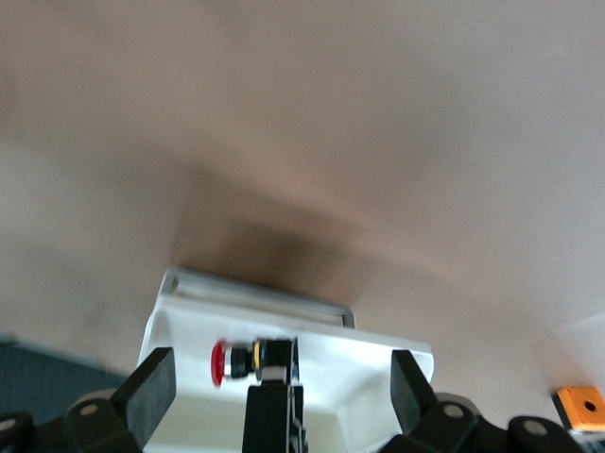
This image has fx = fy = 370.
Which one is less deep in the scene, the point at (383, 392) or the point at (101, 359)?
The point at (383, 392).
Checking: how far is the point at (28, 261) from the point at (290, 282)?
About 37 centimeters.
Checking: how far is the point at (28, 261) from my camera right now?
About 51 centimeters.
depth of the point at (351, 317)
About 56 centimeters.
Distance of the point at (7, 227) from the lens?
About 46 centimeters.
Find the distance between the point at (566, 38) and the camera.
About 28 centimeters.
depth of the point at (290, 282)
About 53 centimeters.
